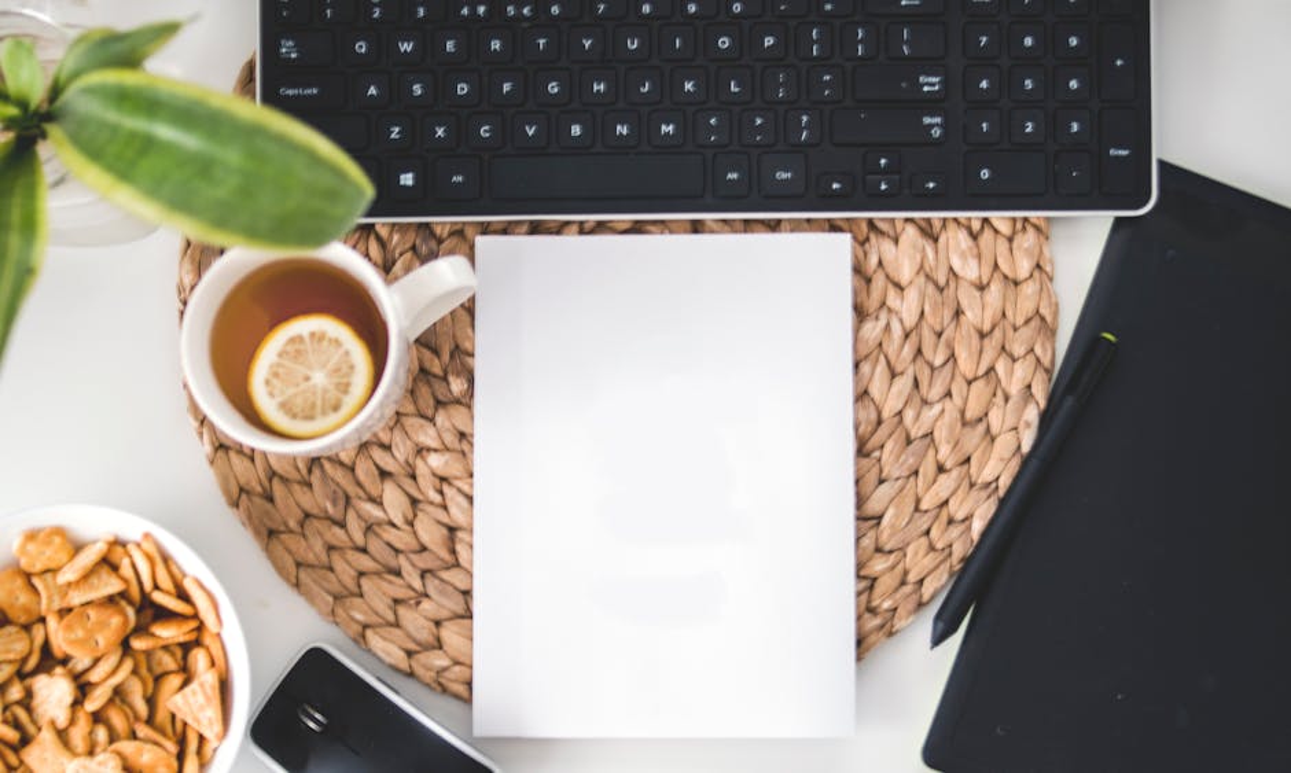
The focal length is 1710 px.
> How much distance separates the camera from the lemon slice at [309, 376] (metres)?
Roughly 0.685 metres from the viewpoint.
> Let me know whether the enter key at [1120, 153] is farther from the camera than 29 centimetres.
Yes.
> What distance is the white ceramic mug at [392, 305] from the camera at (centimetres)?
I'd say 64.8 centimetres.
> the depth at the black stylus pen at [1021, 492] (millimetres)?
It's about 728 millimetres away.
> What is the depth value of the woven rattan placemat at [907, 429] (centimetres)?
That's 73.5 centimetres.
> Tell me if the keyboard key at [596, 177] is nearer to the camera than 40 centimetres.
No.
